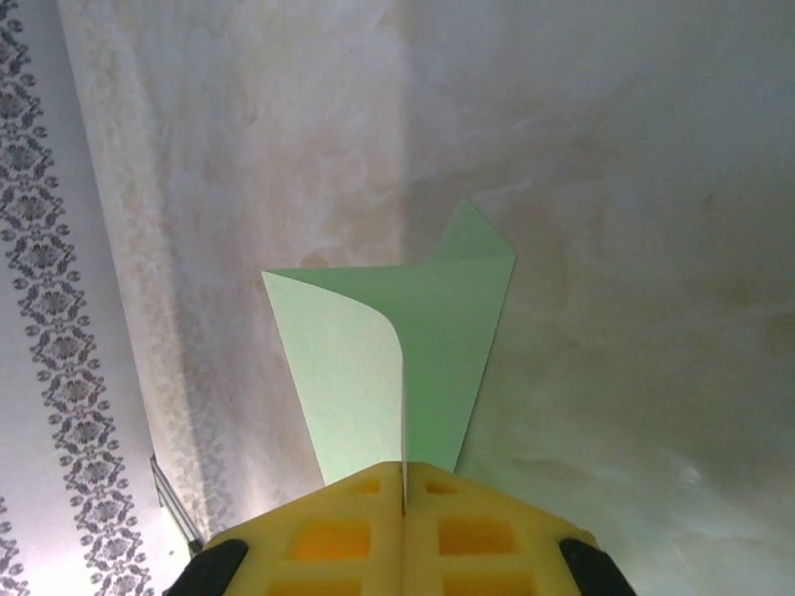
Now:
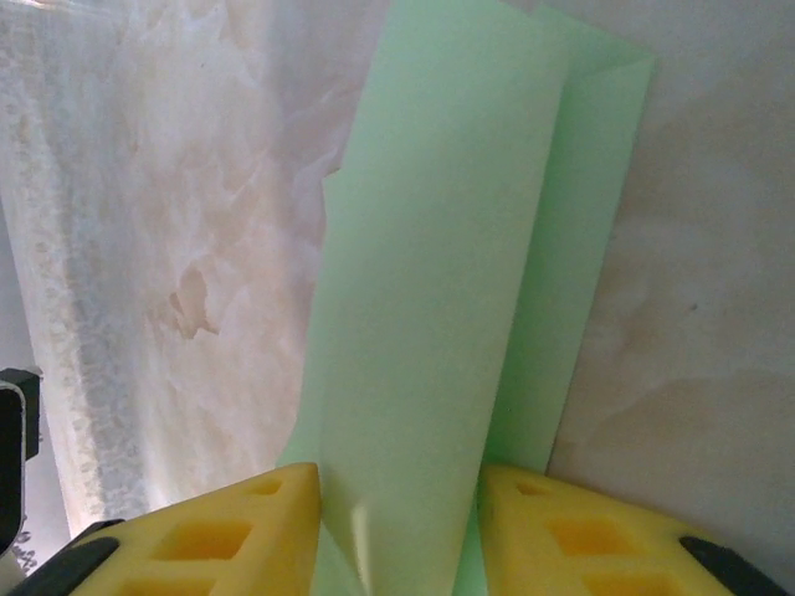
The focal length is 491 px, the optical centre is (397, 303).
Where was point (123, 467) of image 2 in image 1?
[216, 410]
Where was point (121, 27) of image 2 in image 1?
out of view
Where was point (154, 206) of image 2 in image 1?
[273, 182]
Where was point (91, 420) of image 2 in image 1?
[181, 359]
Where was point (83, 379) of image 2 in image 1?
[175, 321]
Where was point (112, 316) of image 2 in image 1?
[213, 273]
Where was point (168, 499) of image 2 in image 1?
[266, 452]
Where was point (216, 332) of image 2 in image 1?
hidden
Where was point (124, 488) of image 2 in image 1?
[216, 428]
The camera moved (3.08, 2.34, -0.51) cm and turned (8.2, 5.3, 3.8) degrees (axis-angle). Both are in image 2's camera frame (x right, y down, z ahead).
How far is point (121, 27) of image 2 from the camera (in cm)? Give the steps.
Same point in image 1: out of view, so can't triangulate
Estimated depth ≈ 20.0 cm
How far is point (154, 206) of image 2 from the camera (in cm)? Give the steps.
Same point in image 1: (273, 182)
Lens distortion: small
Without the rotation = (273, 182) rotated by (-8.2, -5.3, -3.8) degrees = (221, 262)
Disparity in x = 221 − 154 = 67 px
Pixels from centre = 221 − 397 = -176 px
Depth = (focal length × move right − pixels from centre × move ahead) ÷ disparity = (491 × 3.08 − (-176) × (-0.51)) ÷ 67 = (1512.28 − 89.76) ÷ 67 = 1422.52 ÷ 67 = 21.2 cm
